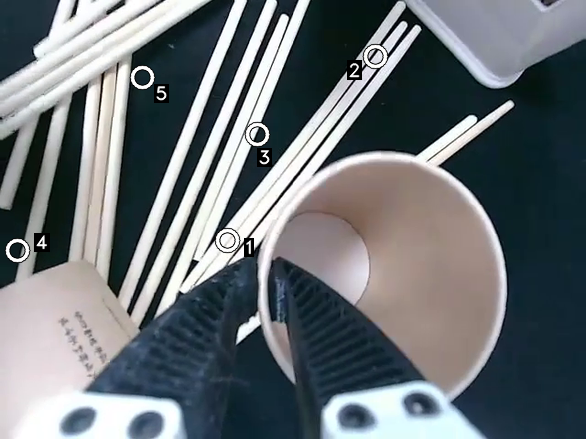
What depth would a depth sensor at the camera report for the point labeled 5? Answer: about 20cm
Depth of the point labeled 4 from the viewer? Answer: about 19cm
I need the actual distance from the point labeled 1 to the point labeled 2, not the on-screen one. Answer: about 13cm
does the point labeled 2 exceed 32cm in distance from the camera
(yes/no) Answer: no
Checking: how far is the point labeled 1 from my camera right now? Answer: about 20cm
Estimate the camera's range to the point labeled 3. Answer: about 21cm
